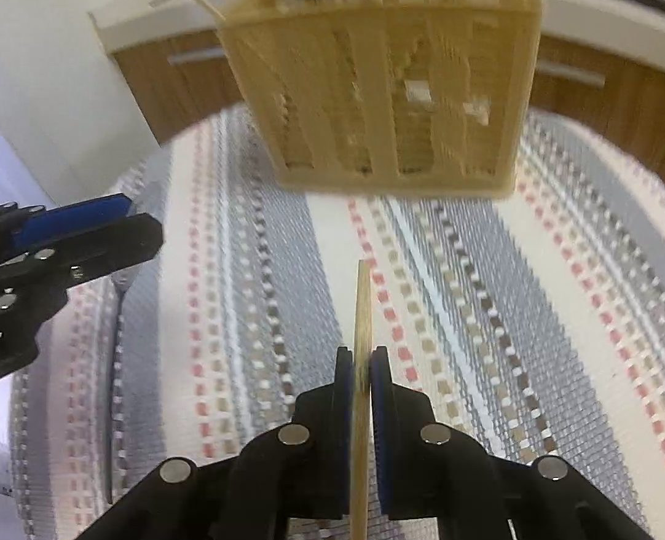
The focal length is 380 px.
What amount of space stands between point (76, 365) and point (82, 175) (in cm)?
46.2

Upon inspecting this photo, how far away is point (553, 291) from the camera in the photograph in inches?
7.99

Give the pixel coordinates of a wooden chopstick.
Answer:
[361,313]

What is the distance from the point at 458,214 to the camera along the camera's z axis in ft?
0.812

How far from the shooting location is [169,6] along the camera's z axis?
0.411 meters

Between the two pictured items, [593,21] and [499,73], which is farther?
[593,21]

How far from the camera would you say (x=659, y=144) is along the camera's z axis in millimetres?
330

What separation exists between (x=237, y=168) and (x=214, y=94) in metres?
0.321

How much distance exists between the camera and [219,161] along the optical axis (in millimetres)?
333

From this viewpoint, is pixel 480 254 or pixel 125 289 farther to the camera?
pixel 125 289

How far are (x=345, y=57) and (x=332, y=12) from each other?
1.13 inches

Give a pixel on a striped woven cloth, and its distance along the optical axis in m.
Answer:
(548, 300), 0.201 m

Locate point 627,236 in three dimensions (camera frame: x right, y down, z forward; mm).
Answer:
(209, -25, 209)

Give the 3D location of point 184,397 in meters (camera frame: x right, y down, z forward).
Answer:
(-0.094, 0.079, 0.215)

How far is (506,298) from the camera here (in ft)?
0.682

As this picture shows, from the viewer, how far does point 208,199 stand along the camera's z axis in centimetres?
30.8

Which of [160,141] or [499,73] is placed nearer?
[499,73]

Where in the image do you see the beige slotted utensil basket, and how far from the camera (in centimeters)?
(393, 85), 19.0 centimeters

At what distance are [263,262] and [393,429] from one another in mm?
193

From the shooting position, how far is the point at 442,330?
8.15 inches
